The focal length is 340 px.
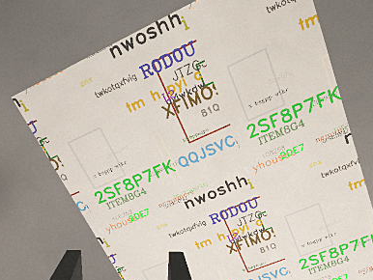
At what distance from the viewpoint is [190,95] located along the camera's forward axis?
0.802 ft

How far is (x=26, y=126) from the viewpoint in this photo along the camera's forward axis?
241 mm

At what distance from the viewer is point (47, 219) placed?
26.1 centimetres

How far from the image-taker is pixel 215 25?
0.767 ft

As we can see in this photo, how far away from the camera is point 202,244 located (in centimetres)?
27.8

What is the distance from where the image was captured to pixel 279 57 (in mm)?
243

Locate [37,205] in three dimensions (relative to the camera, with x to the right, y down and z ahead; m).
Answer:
(-0.119, 0.053, 0.258)

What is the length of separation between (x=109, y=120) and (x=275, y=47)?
0.124 m

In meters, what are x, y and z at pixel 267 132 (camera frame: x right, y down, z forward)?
(0.058, -0.005, 0.256)

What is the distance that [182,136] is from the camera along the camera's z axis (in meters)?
0.252

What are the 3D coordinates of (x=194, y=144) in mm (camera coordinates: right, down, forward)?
(6, 3, 254)

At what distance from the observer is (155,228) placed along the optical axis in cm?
27.0

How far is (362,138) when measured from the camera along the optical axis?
263 mm
